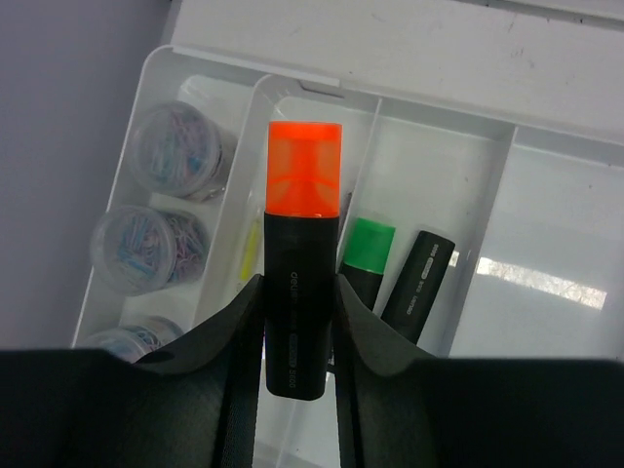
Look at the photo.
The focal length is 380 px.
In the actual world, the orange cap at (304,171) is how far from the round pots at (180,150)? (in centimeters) 15.1 cm
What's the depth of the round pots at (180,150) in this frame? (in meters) 0.244 m
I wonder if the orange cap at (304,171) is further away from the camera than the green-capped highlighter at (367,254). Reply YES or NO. NO
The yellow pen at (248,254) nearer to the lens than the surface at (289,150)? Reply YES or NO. NO
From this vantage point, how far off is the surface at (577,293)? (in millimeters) 233 mm
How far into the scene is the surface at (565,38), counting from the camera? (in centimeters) 24.3 cm
